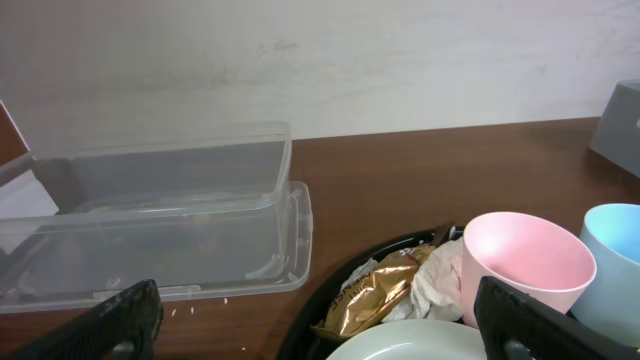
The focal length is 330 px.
Q: Along the gripper's pointing direction, how far is the fingertip plane from the plate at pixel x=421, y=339?
A: 0.092 m
Q: Self-check: in my camera frame, up or down to aim at the plate?
A: down
Q: Lateral shift needed to align the end effector with the plate?
A: right by 0.074 m
